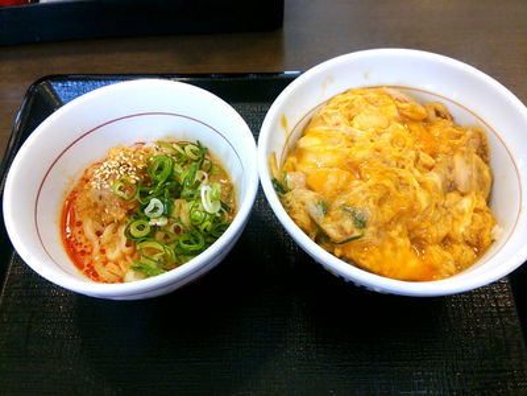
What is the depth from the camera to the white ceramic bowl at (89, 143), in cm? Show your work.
Opposite edges: (4, 188), (258, 188)
Actual span parallel to the image plane ~ 16.1 cm
Span in pixels = 258 - 4 = 254 px
Focal length ~ 460 px
Depth = focal length * actual span / span in pixels = 460 * 16.1 / 254 = 29.2 cm
